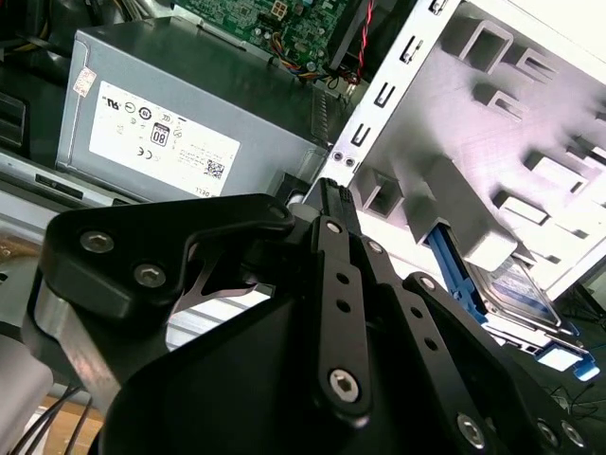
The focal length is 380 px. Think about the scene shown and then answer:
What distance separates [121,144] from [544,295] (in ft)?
1.185

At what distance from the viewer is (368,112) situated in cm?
18.1

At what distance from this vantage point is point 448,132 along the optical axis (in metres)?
0.353

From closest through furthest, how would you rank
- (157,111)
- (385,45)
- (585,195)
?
(385,45) < (157,111) < (585,195)

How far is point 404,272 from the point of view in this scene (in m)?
0.450

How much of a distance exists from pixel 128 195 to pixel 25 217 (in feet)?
0.973

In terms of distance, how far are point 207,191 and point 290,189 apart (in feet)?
0.169

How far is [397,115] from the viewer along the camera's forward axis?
348mm

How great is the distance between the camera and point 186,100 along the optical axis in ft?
0.641

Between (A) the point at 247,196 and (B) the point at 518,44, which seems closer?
(A) the point at 247,196

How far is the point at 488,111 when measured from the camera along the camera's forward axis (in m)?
0.342

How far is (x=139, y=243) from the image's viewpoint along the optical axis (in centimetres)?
8.0

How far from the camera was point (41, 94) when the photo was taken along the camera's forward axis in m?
0.312

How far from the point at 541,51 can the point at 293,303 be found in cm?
34.3

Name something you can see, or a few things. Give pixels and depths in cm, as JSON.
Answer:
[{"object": "disk", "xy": [516, 289], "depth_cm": 31.9}]

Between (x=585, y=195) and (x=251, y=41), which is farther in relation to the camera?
(x=585, y=195)

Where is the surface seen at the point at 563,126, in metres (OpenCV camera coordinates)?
(0.244, -0.092, 0.345)

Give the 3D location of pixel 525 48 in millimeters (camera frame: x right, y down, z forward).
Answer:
(177, -140, 294)
